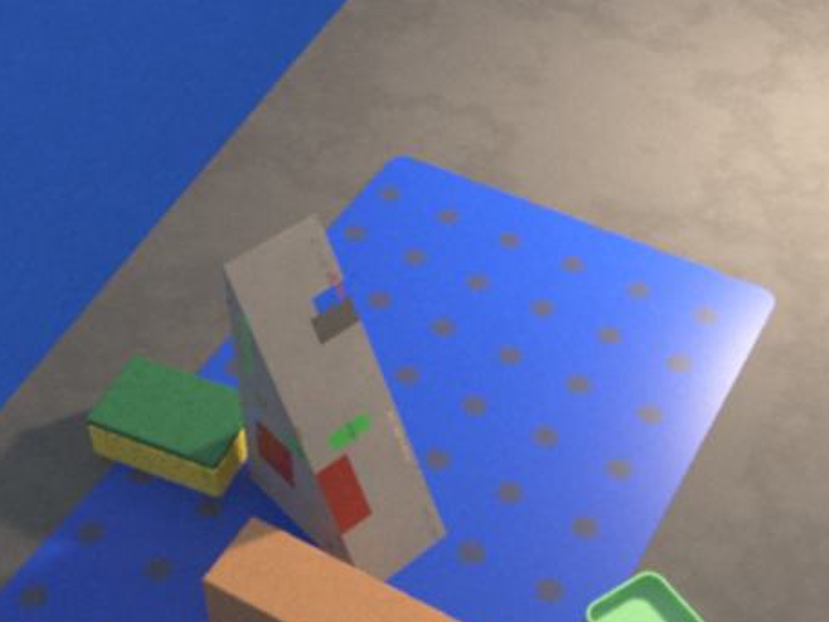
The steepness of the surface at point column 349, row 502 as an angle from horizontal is 58 deg.
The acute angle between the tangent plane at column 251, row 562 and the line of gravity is 90 deg.
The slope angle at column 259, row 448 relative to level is 90 deg.
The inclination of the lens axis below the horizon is 46 deg.
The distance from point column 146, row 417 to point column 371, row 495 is 146 mm.
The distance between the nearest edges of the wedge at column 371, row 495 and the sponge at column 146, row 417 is 7 mm.
